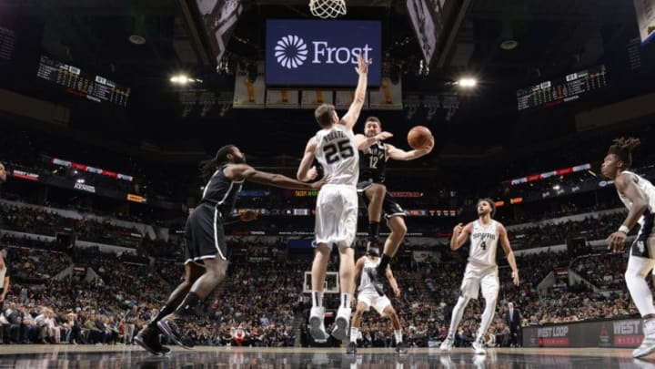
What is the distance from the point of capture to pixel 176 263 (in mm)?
38469

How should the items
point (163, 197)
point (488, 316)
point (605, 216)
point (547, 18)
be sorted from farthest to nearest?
point (163, 197)
point (605, 216)
point (547, 18)
point (488, 316)

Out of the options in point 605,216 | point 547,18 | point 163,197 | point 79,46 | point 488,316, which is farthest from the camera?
point 163,197

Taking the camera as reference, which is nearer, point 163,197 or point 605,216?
point 605,216

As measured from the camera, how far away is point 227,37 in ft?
41.8

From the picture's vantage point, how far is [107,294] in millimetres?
29141

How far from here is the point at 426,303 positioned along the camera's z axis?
30.6m

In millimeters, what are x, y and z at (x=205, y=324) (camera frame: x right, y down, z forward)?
(-6183, 7079, 25578)

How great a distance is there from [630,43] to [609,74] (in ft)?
6.23

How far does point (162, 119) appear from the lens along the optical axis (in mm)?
36406

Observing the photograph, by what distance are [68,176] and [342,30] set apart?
31.0 m

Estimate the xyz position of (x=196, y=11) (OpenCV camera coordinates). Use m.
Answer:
(-2.74, -3.60, 10.55)

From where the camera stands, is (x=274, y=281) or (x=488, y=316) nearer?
(x=488, y=316)

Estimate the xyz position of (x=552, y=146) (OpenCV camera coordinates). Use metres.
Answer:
(17.11, -2.90, 38.47)

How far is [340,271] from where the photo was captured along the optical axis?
524 cm

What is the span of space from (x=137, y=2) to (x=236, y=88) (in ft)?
14.6

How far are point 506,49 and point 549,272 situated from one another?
15429 mm

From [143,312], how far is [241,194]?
61.2 feet

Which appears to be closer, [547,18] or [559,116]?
[547,18]

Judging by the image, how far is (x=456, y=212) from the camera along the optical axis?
42969 mm

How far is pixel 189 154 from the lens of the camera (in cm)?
4300

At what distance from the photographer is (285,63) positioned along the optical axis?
13.5 meters

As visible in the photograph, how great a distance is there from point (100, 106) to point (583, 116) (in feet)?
110
